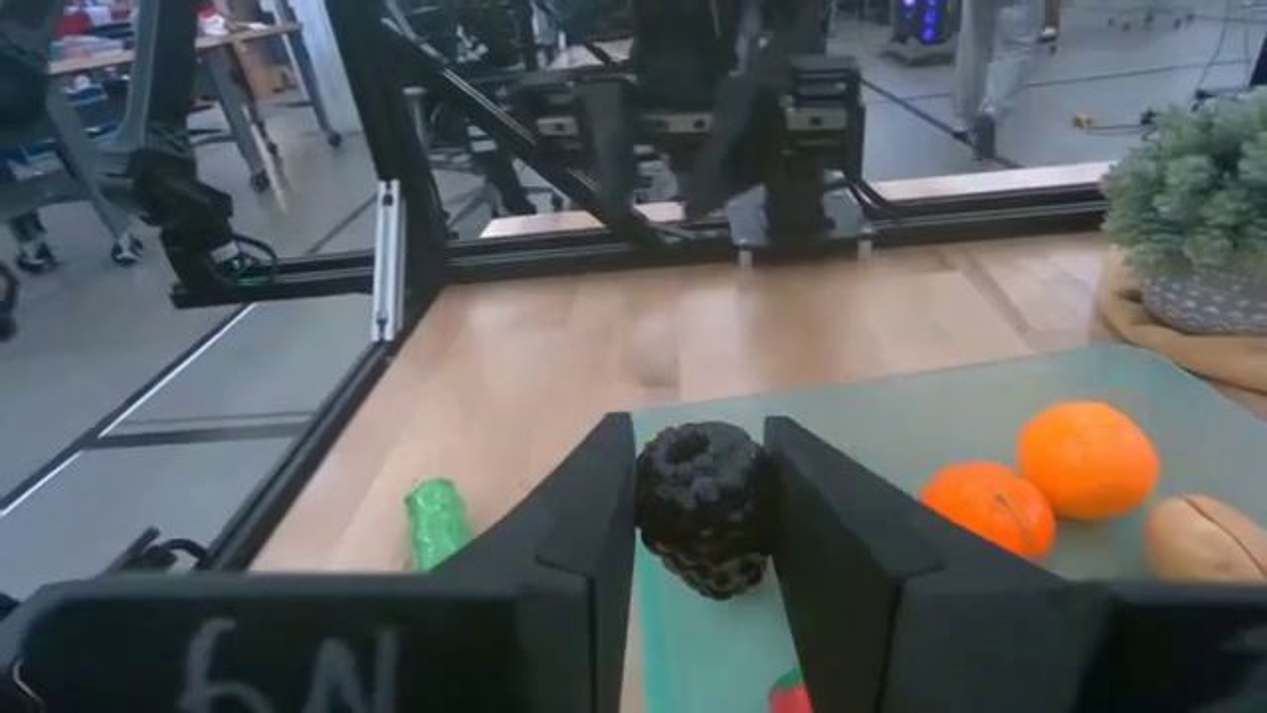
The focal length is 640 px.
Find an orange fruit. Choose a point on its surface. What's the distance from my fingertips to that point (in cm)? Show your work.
Where the fingertips would meet: at (693, 460), depth ≈ 10.9 cm
Orange fruit: at (1089, 458), depth ≈ 27.7 cm
Forward = object depth − fingertip depth = 27.7 − 10.9 = 16.8 cm
Right of the fingertips ≈ 18.9 cm
Down from the fingertips ≈ 2.8 cm
Total distance = √(forward² + right² + down²) = √(16.8² + 18.9² + 2.8²) = 25.4 cm
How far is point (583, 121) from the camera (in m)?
0.355
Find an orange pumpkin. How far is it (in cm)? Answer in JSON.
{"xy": [978, 494], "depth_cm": 27.6}
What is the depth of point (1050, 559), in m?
0.285
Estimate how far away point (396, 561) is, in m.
0.332
